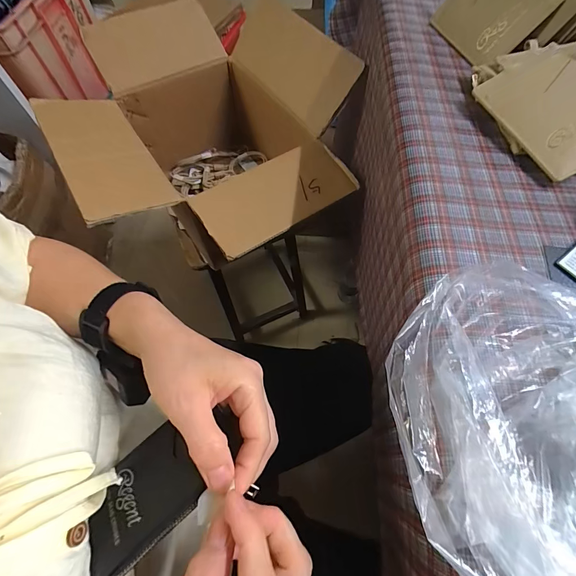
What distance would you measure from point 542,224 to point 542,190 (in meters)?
0.035

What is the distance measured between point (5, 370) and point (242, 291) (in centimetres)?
80.7

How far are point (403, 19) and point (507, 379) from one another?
0.413 m

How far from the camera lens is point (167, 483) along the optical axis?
8.71 inches

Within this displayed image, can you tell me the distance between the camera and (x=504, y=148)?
10.65 inches

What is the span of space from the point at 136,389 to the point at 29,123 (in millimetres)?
855

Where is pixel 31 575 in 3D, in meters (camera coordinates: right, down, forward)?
(-0.129, 0.145, 0.176)

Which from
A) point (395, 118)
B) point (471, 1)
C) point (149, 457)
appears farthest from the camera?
point (471, 1)

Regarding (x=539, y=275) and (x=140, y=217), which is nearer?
(x=539, y=275)

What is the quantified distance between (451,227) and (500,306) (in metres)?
0.063

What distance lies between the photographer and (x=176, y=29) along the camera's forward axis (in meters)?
0.599

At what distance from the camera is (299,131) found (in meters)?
0.532

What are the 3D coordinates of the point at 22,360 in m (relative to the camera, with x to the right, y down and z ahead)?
(-0.164, 0.045, 0.213)

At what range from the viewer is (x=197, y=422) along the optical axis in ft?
0.667

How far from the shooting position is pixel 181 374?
0.714 ft

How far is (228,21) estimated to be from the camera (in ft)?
4.351

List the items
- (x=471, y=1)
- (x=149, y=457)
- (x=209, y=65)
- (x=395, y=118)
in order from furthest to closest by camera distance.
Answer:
(x=209, y=65) → (x=471, y=1) → (x=395, y=118) → (x=149, y=457)

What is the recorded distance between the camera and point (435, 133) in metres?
0.275

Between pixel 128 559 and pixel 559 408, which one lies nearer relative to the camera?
pixel 559 408

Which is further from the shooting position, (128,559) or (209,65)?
(209,65)

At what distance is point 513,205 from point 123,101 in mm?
577

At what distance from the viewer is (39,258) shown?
1.018 feet

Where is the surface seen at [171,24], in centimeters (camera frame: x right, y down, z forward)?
(-20.6, -47.3, 59.1)
